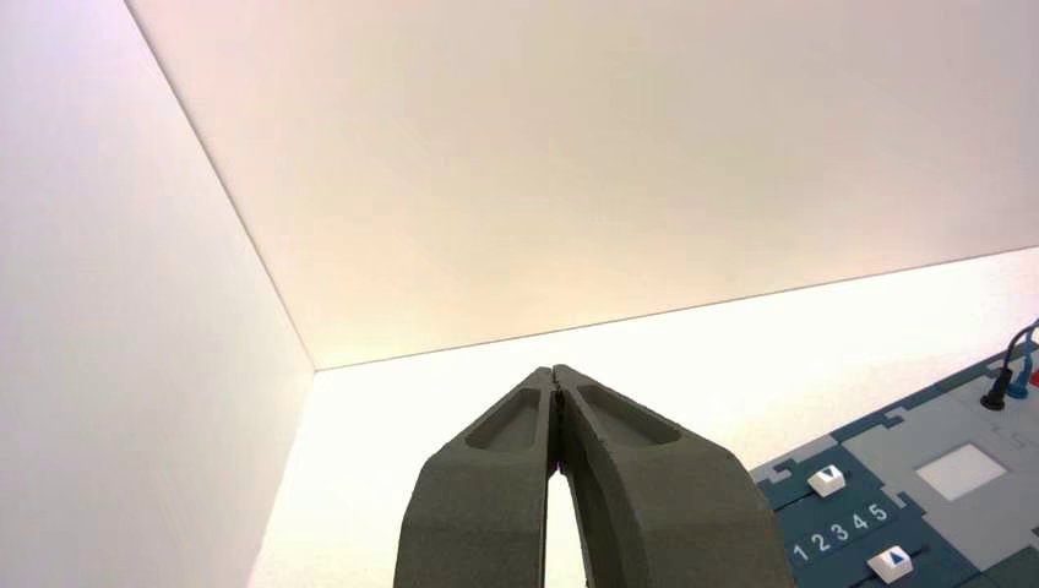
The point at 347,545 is 0.0 centimeters above the work surface.
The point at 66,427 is 22.6 centimeters above the work surface.
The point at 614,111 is 25.5 centimeters above the work surface.
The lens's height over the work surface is 44.0 centimeters.
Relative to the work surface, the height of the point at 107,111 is 35.9 centimeters.
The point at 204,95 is 33.9 centimeters above the work surface.
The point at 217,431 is 11.0 centimeters above the work surface.
